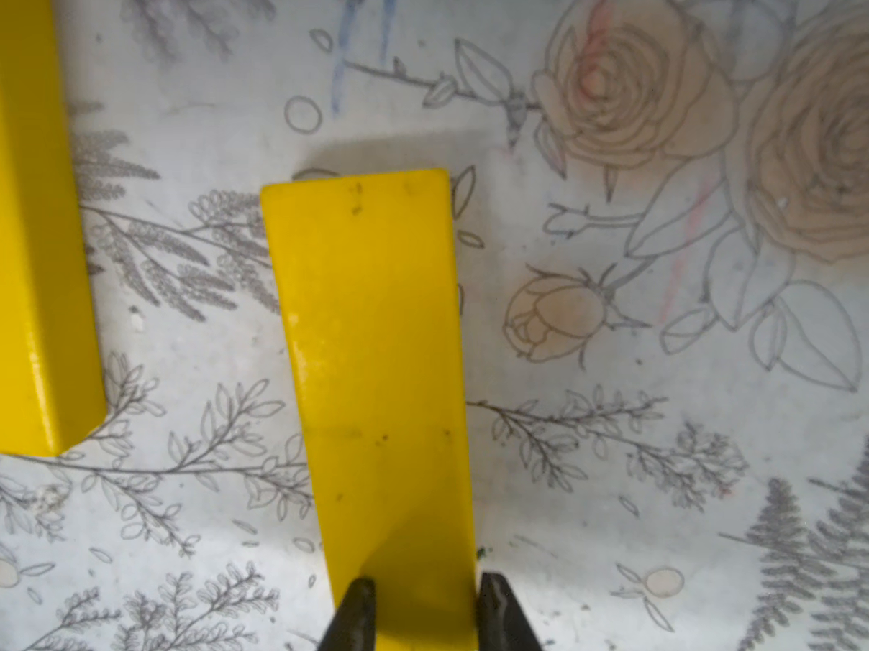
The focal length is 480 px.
For the hand to aim right at the long yellow block @ (383, 528), up or down according to its camera? Tell me briefly. Answer: That's a move up.
